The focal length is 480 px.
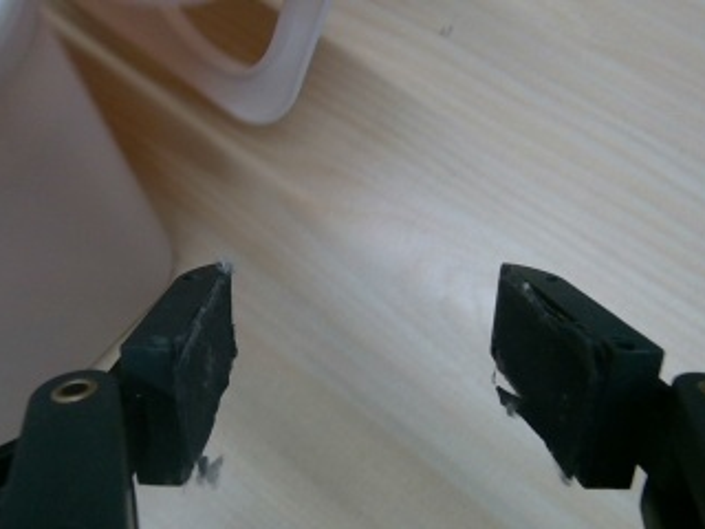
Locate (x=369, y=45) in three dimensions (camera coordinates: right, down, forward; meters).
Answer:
(0.008, -0.111, 0.242)

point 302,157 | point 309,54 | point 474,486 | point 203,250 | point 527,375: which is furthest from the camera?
point 309,54

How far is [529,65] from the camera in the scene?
0.248m

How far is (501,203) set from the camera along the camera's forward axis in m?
0.216

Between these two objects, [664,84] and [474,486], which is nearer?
[474,486]

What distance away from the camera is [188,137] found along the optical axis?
0.211 metres

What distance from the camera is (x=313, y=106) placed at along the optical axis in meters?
0.224

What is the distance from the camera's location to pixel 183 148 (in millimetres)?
209

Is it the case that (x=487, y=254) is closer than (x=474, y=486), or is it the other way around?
(x=474, y=486)

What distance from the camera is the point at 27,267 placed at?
0.119m

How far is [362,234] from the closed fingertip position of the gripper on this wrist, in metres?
0.093

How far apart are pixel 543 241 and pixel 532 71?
3.72 inches

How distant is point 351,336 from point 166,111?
0.133 meters

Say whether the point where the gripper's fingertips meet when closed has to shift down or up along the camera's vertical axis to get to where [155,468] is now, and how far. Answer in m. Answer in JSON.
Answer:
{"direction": "down", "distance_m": 0.024}

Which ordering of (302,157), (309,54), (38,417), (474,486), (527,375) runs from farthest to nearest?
(309,54)
(302,157)
(474,486)
(527,375)
(38,417)

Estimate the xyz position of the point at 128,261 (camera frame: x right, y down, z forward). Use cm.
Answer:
(-7.5, -0.1, 15.6)

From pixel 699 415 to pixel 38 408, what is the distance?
8.4cm

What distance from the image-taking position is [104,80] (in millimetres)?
218

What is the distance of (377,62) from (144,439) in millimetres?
216

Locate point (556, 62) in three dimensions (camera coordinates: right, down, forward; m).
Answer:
(0.104, -0.103, 0.251)

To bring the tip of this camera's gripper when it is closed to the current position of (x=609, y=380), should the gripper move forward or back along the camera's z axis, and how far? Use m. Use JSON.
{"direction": "back", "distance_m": 0.043}

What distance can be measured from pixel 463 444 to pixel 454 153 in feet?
0.412

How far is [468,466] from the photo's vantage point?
0.175m

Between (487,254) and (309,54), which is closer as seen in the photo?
(487,254)

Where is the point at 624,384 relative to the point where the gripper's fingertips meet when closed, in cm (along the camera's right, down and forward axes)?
(3.7, 1.0, -4.3)

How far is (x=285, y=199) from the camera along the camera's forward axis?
0.206 m
